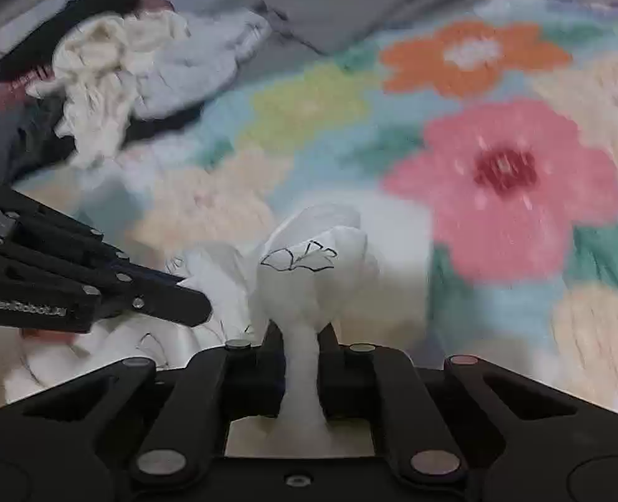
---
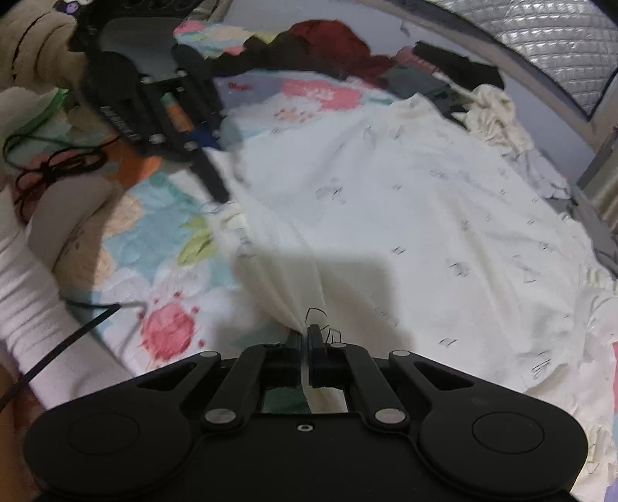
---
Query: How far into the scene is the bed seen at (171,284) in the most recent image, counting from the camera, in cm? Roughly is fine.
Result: 19 cm
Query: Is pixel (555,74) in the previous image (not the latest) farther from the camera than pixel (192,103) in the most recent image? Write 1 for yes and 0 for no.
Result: 1
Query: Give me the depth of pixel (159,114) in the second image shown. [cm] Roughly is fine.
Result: 16 cm
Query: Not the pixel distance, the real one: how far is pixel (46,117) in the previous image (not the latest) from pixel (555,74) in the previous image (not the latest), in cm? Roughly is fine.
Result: 61 cm
